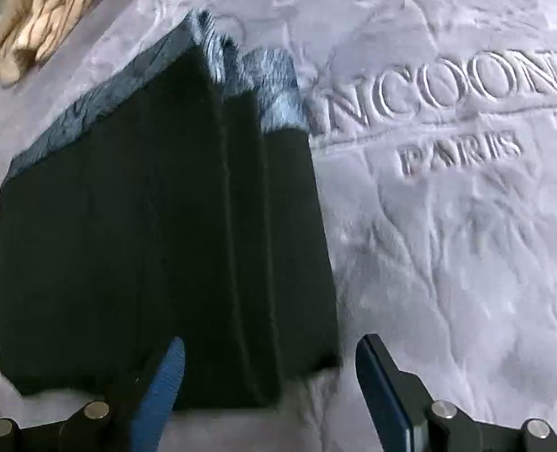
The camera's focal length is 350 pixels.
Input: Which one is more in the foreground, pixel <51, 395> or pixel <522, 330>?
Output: pixel <522, 330>
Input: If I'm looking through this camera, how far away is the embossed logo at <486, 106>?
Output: approximately 13.9 cm
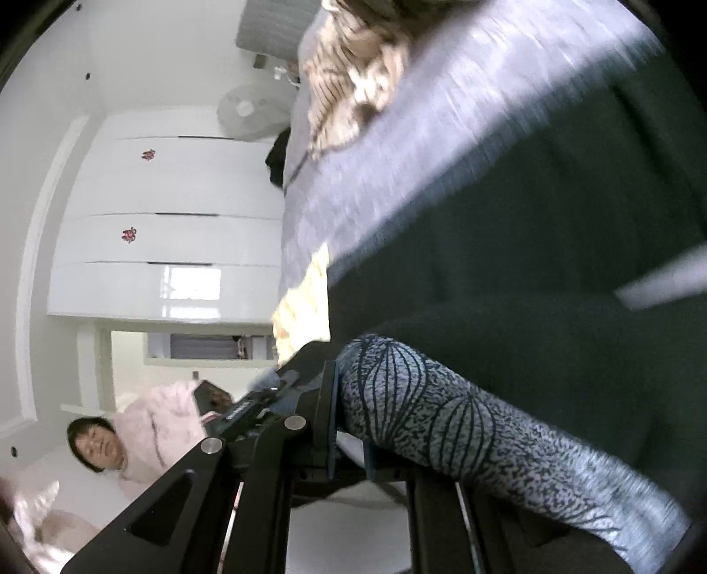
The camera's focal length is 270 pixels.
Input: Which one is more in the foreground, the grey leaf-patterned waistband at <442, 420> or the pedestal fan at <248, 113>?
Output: the grey leaf-patterned waistband
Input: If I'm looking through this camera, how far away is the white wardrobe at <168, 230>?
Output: approximately 151.5 cm
